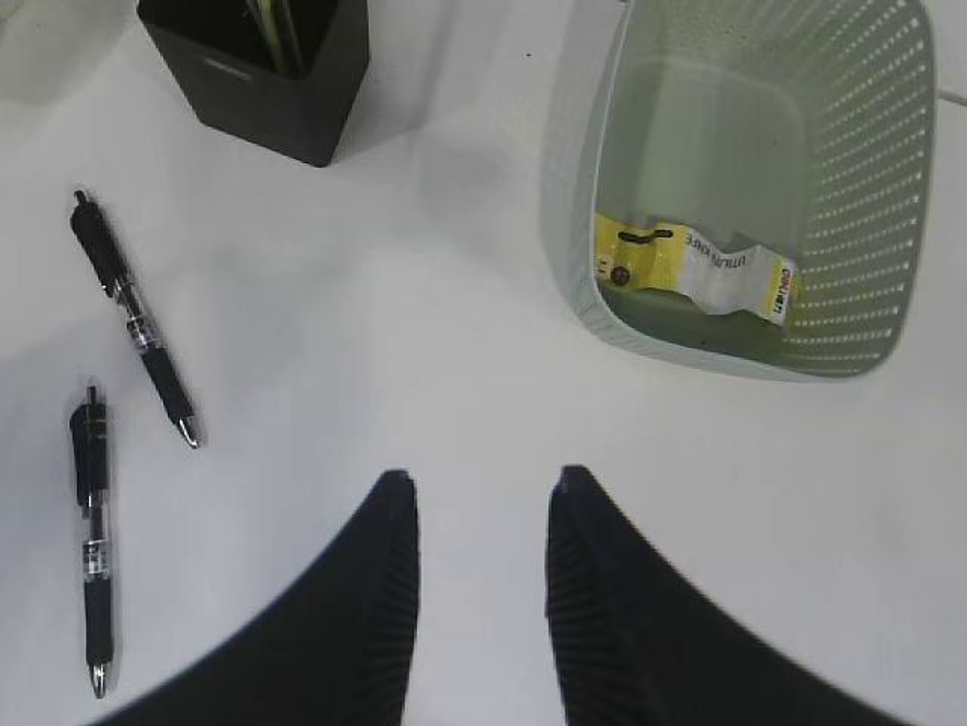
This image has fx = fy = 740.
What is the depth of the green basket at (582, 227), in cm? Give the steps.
True span ≈ 19.1 cm
Opposite edges: (541, 190), (929, 190)
Span in pixels = 929 - 541 = 388 px
Depth = focal length · true span / span in pixels = 740 · 19.1 / 388 = 36.4 cm
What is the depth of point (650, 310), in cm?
41.4
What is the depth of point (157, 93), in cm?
40.8
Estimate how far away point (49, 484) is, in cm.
37.1
